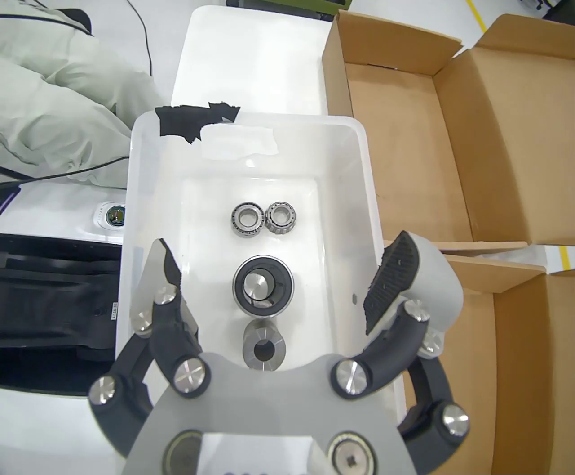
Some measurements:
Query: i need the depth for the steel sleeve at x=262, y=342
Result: The z-distance from the camera to the steel sleeve at x=262, y=342 is 0.187 m.
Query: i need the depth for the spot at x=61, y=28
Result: The z-distance from the camera to the spot at x=61, y=28 is 0.355 m.
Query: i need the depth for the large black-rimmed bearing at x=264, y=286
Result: The z-distance from the camera to the large black-rimmed bearing at x=264, y=286 is 0.242 m.
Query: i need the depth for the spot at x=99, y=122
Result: The z-distance from the camera to the spot at x=99, y=122 is 0.376 m.
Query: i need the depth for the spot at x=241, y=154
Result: The z-distance from the camera to the spot at x=241, y=154 is 0.225 m.
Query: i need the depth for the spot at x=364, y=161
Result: The z-distance from the camera to the spot at x=364, y=161 is 0.184 m.
